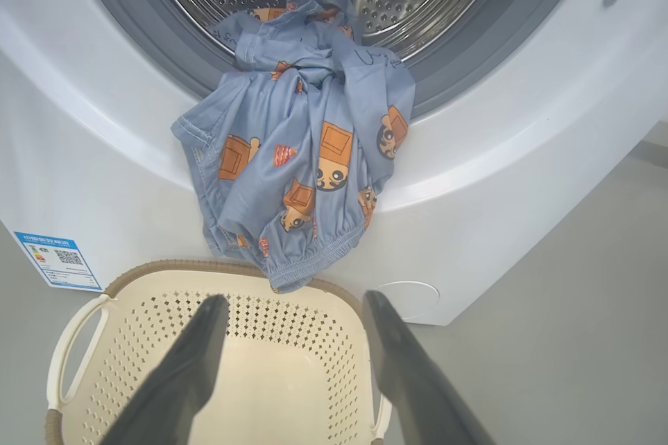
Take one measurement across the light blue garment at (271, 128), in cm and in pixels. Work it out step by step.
Real size ≈ 16.1 cm
Edges: (203, 101), (389, 176)
Size in the image = √((389 - 203)² + (176 - 101)²) = 201 px
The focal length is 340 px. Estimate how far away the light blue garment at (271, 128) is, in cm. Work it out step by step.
Distance from the camera = focal length · real size / size in the image = 340 · 16.1 / 201 = 27.2 cm
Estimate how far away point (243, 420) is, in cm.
40.7
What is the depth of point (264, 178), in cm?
26.5
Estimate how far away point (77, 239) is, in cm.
36.6
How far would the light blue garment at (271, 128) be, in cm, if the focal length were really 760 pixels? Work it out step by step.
Distance from the camera = focal length · real size / size in the image = 760 · 16.1 / 201 = 60.9 cm
